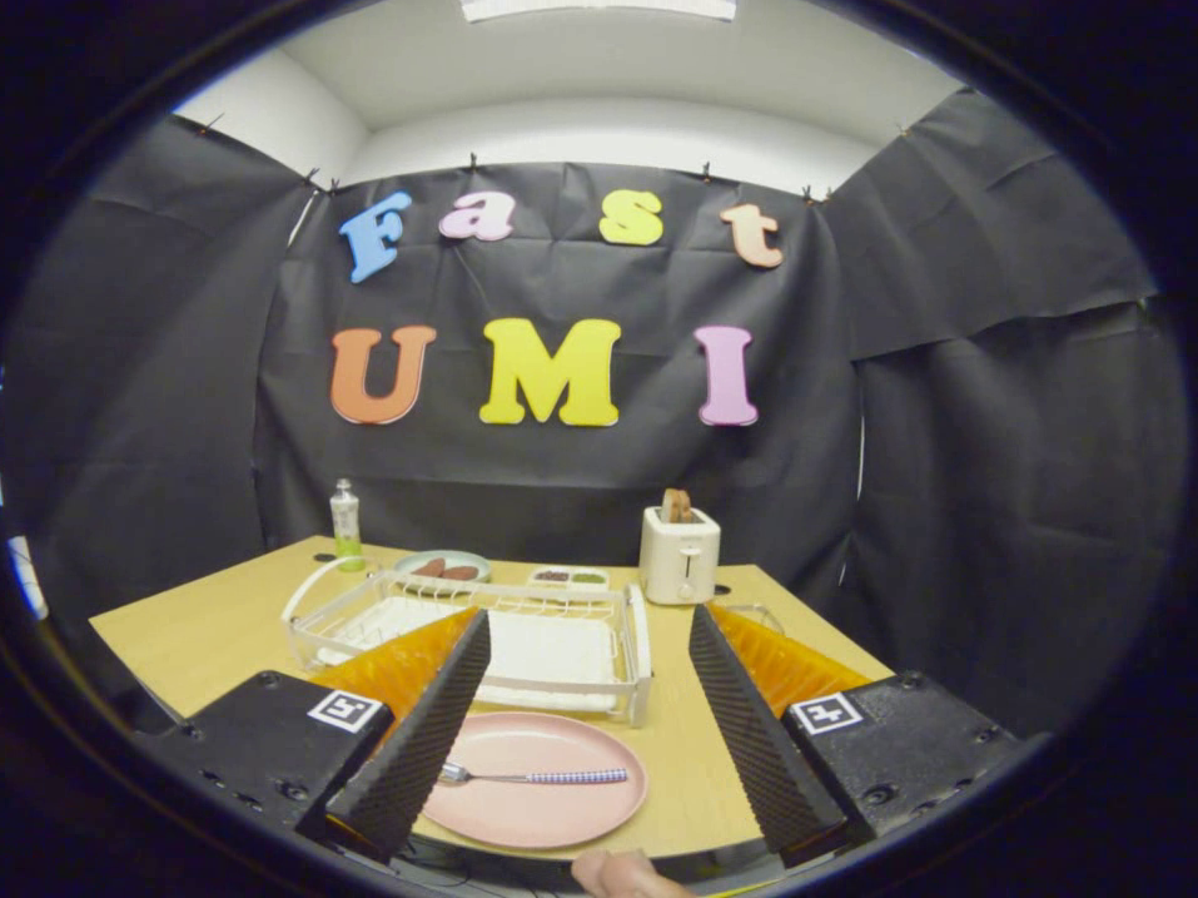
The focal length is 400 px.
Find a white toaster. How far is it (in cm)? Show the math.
Pixel: (677, 564)
Endpoints: (640, 554), (718, 559)
Span in the image = √((718 − 640)² + (559 − 554)²) = 78 px
True span ≈ 13.7 cm
Distance from the camera = focal length × true span / span in the image = 400 × 13.7 / 78 = 70.3 cm
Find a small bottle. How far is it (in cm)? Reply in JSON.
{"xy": [343, 505], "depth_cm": 65.8}
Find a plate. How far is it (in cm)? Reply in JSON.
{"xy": [461, 557], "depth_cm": 82.4}
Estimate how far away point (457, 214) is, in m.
0.938
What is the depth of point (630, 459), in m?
0.986
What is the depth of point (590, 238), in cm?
99.6
